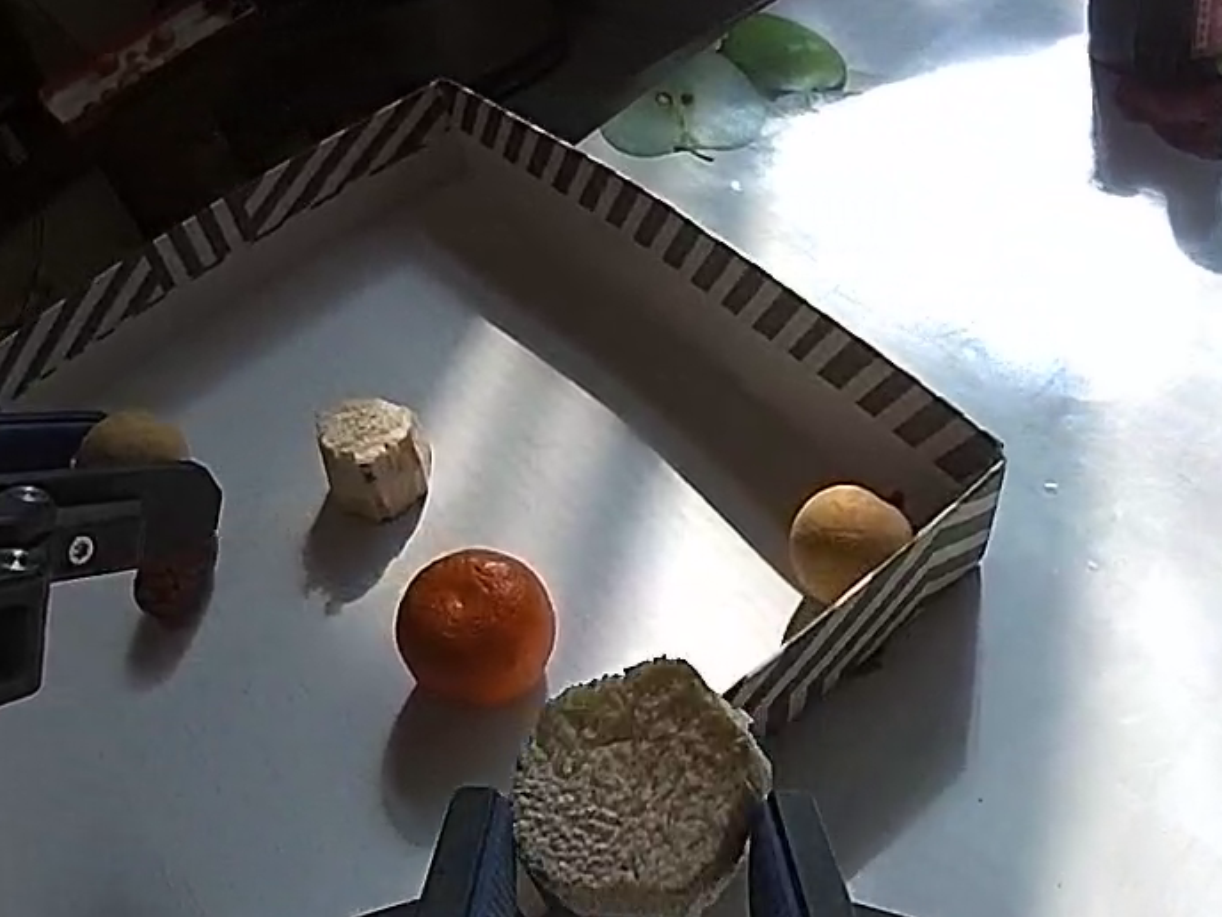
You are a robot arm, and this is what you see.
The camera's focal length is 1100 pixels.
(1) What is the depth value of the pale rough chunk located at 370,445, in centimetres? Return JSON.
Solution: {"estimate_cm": 26.1}
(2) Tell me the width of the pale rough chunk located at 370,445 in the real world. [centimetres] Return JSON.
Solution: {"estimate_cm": 2.6}
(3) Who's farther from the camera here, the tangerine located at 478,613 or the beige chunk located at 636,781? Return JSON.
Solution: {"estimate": "tangerine"}
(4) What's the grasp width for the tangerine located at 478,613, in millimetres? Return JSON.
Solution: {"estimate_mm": 33}
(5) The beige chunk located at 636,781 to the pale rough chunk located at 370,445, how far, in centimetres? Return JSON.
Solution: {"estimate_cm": 16.1}
